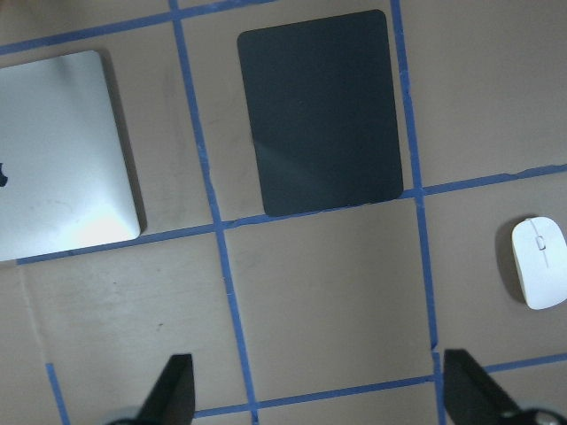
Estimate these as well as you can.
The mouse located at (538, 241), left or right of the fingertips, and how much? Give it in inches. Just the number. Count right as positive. 11.0
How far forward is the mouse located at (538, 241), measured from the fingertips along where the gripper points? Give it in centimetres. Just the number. 31.8
